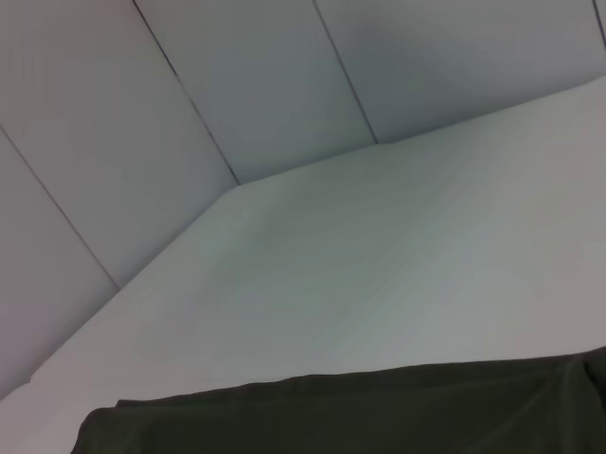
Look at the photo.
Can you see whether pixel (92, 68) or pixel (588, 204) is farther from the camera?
Pixel (92, 68)
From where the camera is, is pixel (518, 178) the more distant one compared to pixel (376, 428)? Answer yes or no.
Yes
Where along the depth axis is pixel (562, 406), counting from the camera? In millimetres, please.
Roughly 361 mm
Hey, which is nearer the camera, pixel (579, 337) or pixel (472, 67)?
Pixel (579, 337)
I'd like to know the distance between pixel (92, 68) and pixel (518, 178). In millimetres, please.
Roughly 770 mm
